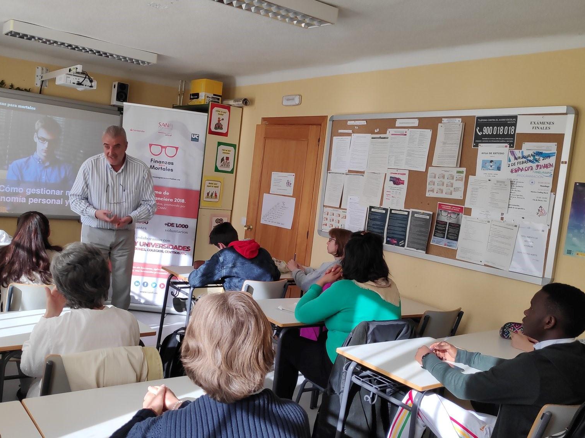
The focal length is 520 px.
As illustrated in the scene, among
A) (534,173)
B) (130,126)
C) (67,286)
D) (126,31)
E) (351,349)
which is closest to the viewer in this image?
(67,286)

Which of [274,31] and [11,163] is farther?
[11,163]

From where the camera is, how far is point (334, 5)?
11.0ft

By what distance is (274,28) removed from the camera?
13.2ft

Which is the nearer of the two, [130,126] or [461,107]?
[461,107]

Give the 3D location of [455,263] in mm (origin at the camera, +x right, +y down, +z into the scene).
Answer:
(1233, 336, 4009)

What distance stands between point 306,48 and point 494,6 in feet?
6.00

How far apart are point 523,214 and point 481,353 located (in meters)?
1.19

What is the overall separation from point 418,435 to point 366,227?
8.21ft

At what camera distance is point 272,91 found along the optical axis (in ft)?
19.2

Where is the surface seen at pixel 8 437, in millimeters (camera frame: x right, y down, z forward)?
(-819, 630, 1436)

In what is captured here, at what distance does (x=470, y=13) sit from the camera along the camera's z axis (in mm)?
3263

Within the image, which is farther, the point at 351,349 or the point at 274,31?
the point at 274,31

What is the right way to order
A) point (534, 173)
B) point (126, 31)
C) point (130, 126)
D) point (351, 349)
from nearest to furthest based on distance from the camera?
point (351, 349), point (534, 173), point (126, 31), point (130, 126)

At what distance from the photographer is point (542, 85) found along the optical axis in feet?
11.9

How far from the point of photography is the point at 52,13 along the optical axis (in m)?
4.12

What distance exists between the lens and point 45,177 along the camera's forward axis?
5977 millimetres

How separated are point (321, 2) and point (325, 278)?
176cm

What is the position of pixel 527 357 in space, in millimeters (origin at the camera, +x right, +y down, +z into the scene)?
(866, 512, 1972)

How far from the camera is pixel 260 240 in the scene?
5.91 metres

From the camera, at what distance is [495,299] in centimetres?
378

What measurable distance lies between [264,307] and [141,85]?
4451 mm

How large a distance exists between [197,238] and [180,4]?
3.05 metres
